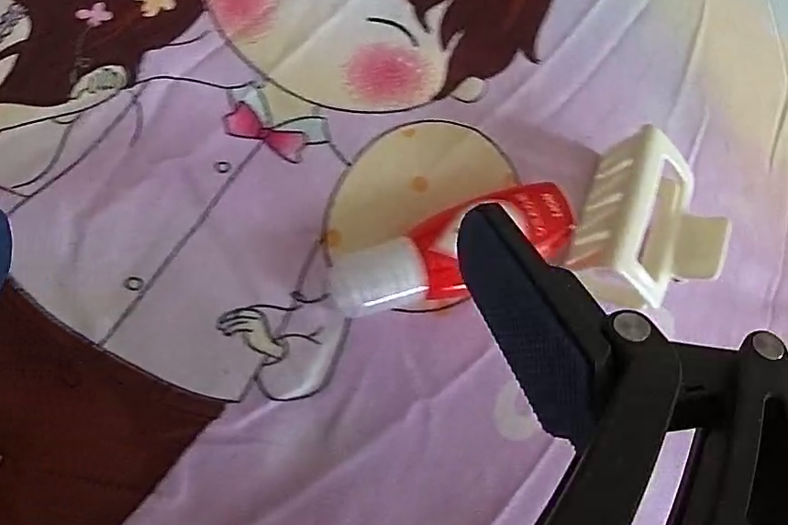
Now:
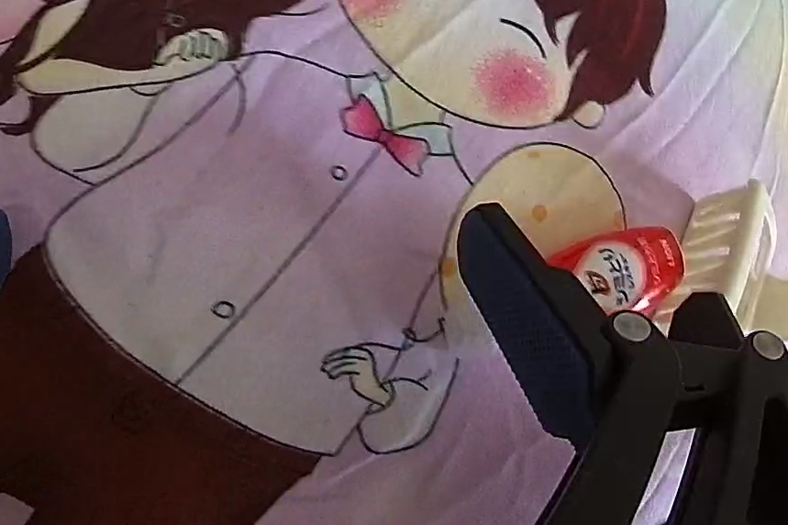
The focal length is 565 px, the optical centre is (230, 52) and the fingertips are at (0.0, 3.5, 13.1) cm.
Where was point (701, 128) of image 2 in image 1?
[602, 84]
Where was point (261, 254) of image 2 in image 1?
[161, 238]
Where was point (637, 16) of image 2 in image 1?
out of view
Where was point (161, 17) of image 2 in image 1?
[73, 61]
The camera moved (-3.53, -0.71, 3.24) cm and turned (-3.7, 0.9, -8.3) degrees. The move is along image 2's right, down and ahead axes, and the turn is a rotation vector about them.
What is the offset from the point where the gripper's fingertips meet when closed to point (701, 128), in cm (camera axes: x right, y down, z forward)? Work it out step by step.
In image 1: (602, 84)
Lens distortion: too large to triangulate
Depth ~ 14.9 cm
Right of the camera ~ 16.9 cm
Down from the camera ~ 2.7 cm
From the fingertips = (right, down, depth) - fingertips = (16.9, 2.7, 14.9) - (0.0, 3.5, 13.1) = (16.9, -0.8, 1.8) cm
Would closing now pinch that exact spot? no
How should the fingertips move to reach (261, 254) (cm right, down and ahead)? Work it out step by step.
In image 1: (161, 238)
Lens distortion: small
Corrected for the turn = (161, 238) rotated by (3.7, -0.9, 8.3) degrees = (130, 187)
Disparity in x = 130 - 261 = -131 px
Pixels from centre = 130 - 230 = -100 px
Depth = (focal length * move right - pixels from centre * move ahead) / disparity = (565 * (-3.53) - (-100) * 3.24) / (-131) = (-1994.45 - (-324)) / (-131) = -1670.45 / (-131) = 12.8 cm
Right of the camera ~ 0.7 cm
Down from the camera ~ 4.8 cm
From the fingertips = (right, down, depth) - fingertips = (0.7, 4.8, 12.8) - (0.0, 3.5, 13.1) = (0.7, 1.3, -0.3) cm
Would closing now pinch that exact spot? maybe
